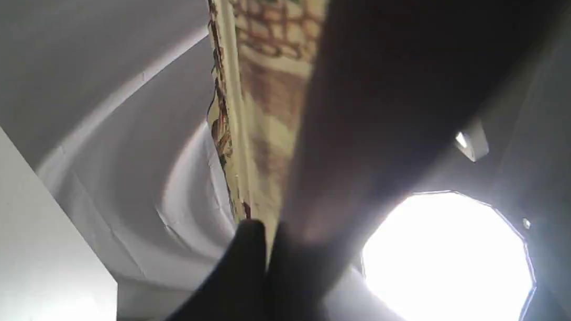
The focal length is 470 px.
> How distant is the spot at column 502, row 317 from the bright octagonal light at column 447, row 269 in cm?
34 cm.
> Using depth, how far is the spot at column 470, row 271 from the spot at column 432, row 269 in cm?
20 cm.
> The spot at column 201, row 18 from the spot at column 125, row 91, distance in cm?
31 cm.
> distance from camera to the bright octagonal light at column 447, row 269 in cm?
266 cm.
> Please report the distance between the lens and the spot at column 432, row 269. (Unit: cm)
269 cm.
> Checking: how far is the spot at column 128, row 41 from my camera right now in cm?
124 cm.
> Compute the depth of the spot at column 564, row 129 in camera coordinates. (Unit: cm)
291 cm.
